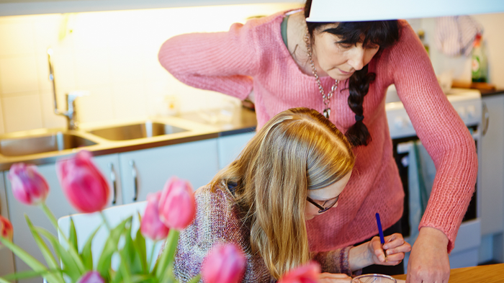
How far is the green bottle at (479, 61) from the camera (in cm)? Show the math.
Endpoints: (479, 33), (479, 82)
Real span ≈ 27.9 cm
Span in pixels = 82 - 33 = 49 px
Focal length ≈ 470 px
Distance = focal length × real span / span in pixels = 470 × 27.9 / 49 = 267.6 cm
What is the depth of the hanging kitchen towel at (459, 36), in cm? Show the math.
Endpoints: (435, 31), (483, 31)
Real span ≈ 27.4 cm
Span in pixels = 483 - 435 = 48 px
Distance = focal length × real span / span in pixels = 470 × 27.4 / 48 = 268.3 cm
